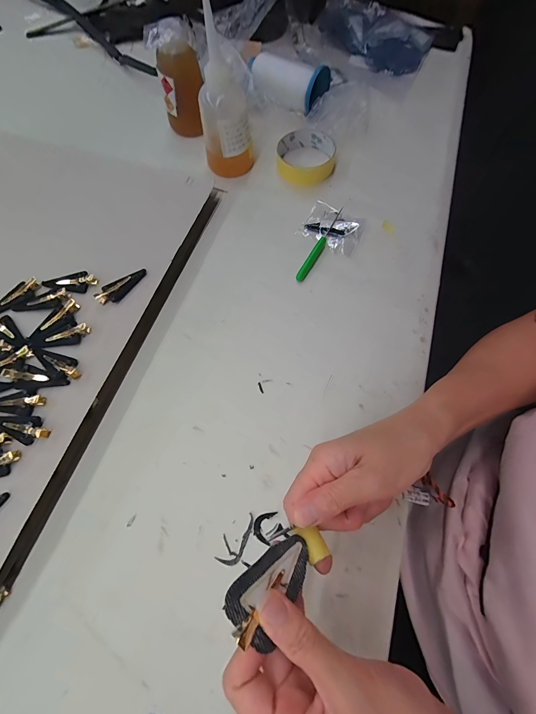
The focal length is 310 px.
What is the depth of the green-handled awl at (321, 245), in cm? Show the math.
Endpoints: (342, 209), (297, 281)
Real size ≈ 10.3 cm
Size in the image = √((342 - 297)² + (281 - 209)²) = 85 px
Distance from the camera = focal length · real size / size in the image = 310 · 10.3 / 85 = 37.6 cm
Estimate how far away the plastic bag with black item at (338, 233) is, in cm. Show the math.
Endpoints: (306, 218), (357, 242)
Real size ≈ 7.1 cm
Size in the image = √((357 - 306)² + (242 - 218)²) = 56 px
Distance from the camera = focal length · real size / size in the image = 310 · 7.1 / 56 = 39.3 cm
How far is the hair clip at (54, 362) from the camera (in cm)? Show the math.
Endpoints: (34, 348), (80, 377)
Real size ≈ 5.4 cm
Size in the image = √((80 - 34)² + (377 - 348)²) = 54 px
Distance from the camera = focal length · real size / size in the image = 310 · 5.4 / 54 = 31.0 cm
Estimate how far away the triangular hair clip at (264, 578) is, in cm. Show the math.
Endpoints: (296, 533), (242, 648)
Real size ≈ 7.8 cm
Size in the image = √((296 - 242)² + (648 - 533)²) = 127 px
Distance from the camera = focal length · real size / size in the image = 310 · 7.8 / 127 = 19.0 cm
